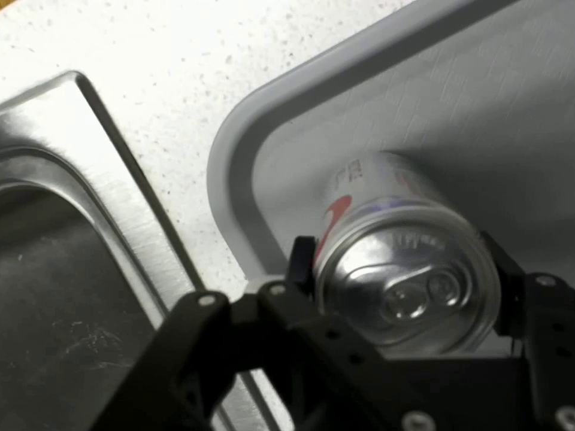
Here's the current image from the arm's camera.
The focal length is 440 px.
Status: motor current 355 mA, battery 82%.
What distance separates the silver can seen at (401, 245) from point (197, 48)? Roughly 152 mm in a straight line.
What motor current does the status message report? The motor current is reported as 355 mA.
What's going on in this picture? A black robotic gripper is around a silver drink can over a grey tray, next to a metal sink on a speckled white counter.
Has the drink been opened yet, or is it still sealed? It looks still sealed, with its top closed.
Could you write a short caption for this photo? A gripper's-eye view of a drink can above a grey tray beside a sink.
